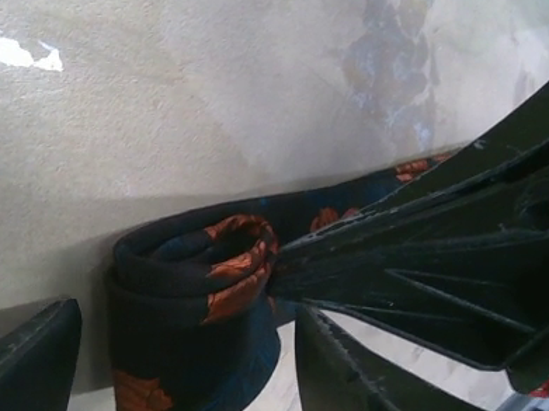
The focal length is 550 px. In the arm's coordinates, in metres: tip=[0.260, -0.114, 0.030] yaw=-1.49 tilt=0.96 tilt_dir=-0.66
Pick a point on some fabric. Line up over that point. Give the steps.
Fabric: at (194, 312)
Spot straight below the gripper: (183, 315)
Gap right in the image ≈ -0.004 m
Gap up in the image ≈ 0.003 m
Image right, in the arm's axes = (cos(yaw), sin(yaw)) = (cos(-1.49), sin(-1.49)) = (0.081, -0.997)
Image up, in the arm's axes = (-sin(yaw), cos(yaw)) = (0.997, 0.081)
Move = gap right × image right + gap up × image up = -0.004 × (0.081, -0.997) + 0.003 × (0.997, 0.081) = (0.003, 0.004) m
New position = tip + move = (0.260, -0.114) + (0.003, 0.004) = (0.263, -0.110) m
Length of the move = √(0.003² + 0.004²) = 0.005 m
Already lined up (within 0.02 m)? 0.005 < 0.02, so yes
